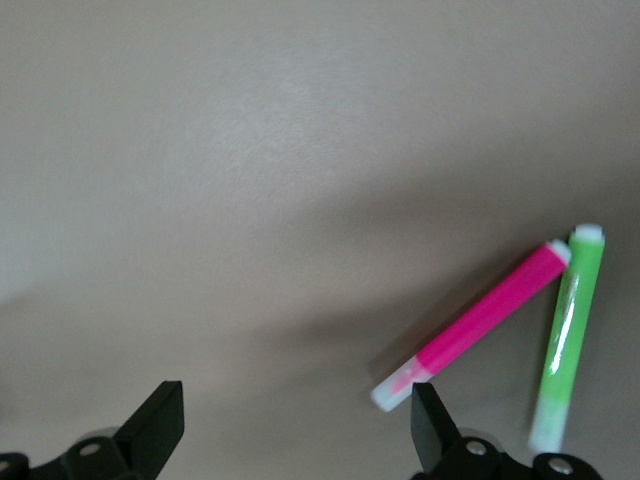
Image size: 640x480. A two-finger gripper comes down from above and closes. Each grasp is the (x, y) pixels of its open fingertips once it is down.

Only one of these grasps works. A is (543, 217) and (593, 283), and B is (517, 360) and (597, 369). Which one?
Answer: B

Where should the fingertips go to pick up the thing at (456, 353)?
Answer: [[465, 275], [515, 335]]

